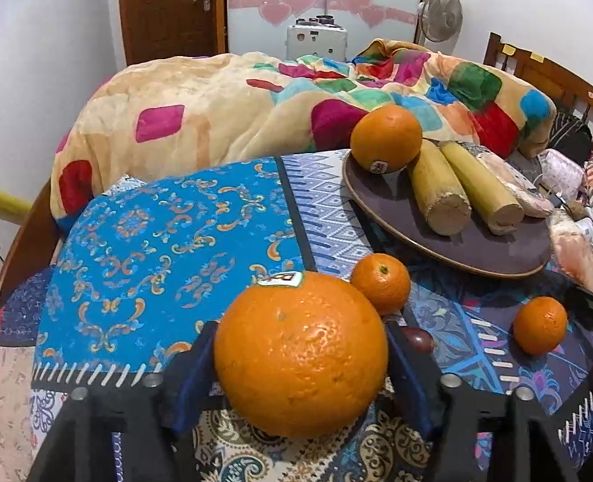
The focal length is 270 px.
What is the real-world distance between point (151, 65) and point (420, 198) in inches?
28.01

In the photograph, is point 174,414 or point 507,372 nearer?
point 174,414

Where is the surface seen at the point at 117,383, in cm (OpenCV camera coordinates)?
(-9.5, 7.3, 10.7)

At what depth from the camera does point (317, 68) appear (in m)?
0.814

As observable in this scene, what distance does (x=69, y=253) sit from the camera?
0.173 metres

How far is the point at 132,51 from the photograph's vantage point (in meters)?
1.691

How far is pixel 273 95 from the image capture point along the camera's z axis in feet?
1.537

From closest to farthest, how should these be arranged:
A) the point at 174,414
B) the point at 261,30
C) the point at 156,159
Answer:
the point at 174,414, the point at 156,159, the point at 261,30

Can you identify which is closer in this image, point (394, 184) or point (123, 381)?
point (123, 381)

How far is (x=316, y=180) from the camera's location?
0.227m

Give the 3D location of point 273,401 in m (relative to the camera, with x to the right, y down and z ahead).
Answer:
(-0.007, 0.048, 0.072)

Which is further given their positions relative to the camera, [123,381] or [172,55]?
[172,55]

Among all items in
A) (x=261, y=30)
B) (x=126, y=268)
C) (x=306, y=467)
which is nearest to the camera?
(x=306, y=467)

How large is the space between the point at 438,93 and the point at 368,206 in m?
0.660

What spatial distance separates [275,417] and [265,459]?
0.133 ft

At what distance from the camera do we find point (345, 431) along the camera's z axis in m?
0.097

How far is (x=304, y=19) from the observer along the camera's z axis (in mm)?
1319

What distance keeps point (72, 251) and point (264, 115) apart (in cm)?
35.8

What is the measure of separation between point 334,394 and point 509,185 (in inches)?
9.27

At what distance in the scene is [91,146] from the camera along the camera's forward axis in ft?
1.334

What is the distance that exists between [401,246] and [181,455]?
0.576 feet

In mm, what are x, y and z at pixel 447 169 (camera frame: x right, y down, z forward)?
(113, -55, 179)

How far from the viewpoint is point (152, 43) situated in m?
1.707
